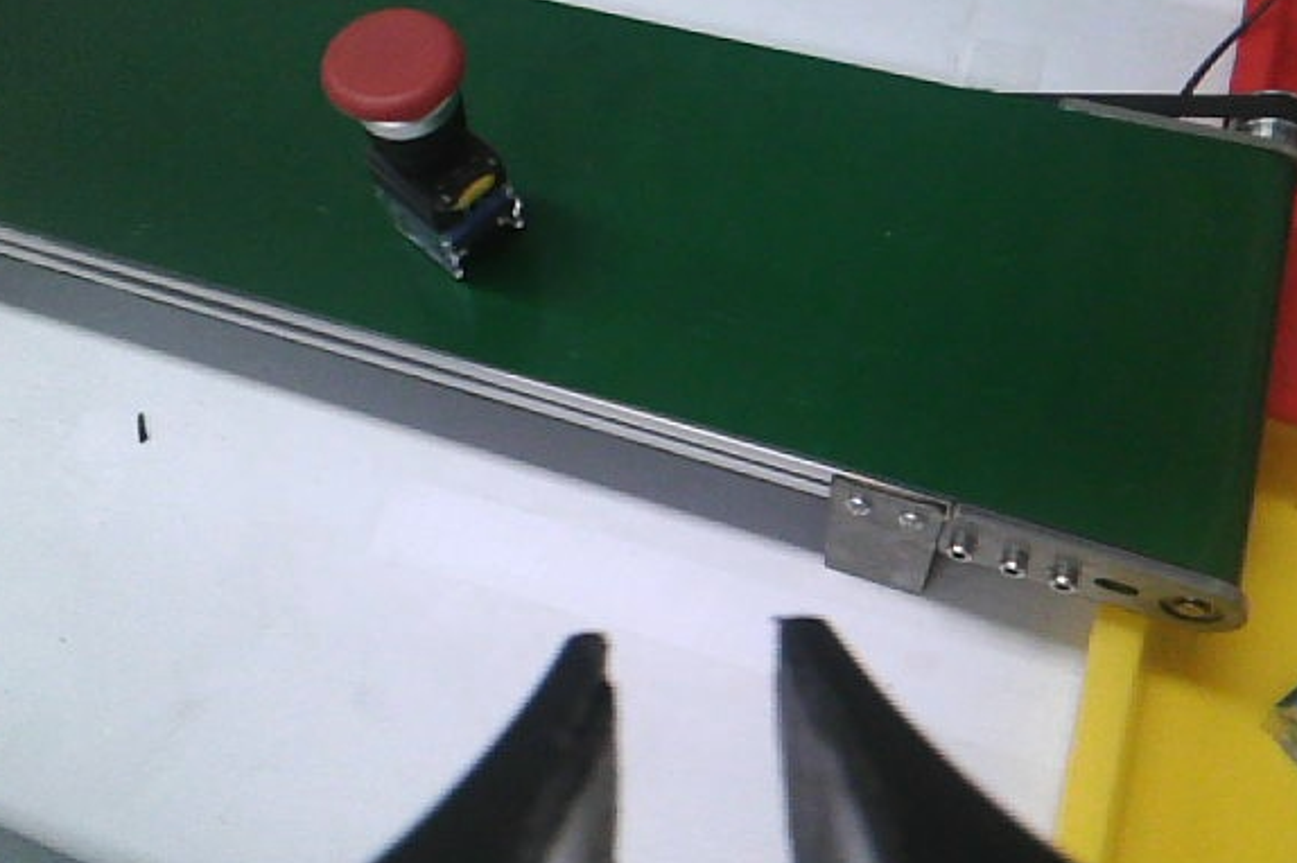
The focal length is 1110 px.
If this image were projected onto a see-through screen, is the red-capped button at [392, 66] on the left or right for viewers behind the screen?
Right
Hit the red-capped button at [392, 66] from its left side, as seen in the image: would it move toward the picture's middle?
Yes
